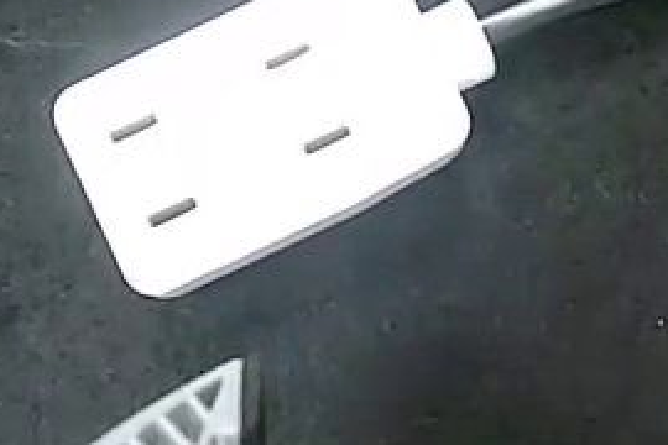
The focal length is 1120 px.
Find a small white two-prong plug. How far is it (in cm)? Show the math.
Position in the image: (275, 119)
Opposite edges: (93, 205), (478, 25)
Span in the image = √((478 - 93)² + (205 - 25)²) = 425 px
True span ≈ 5.6 cm
Depth = focal length · true span / span in the image = 1120 · 5.6 / 425 = 14.8 cm
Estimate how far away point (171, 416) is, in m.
0.122
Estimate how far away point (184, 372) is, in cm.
16.0
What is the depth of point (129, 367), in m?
0.160
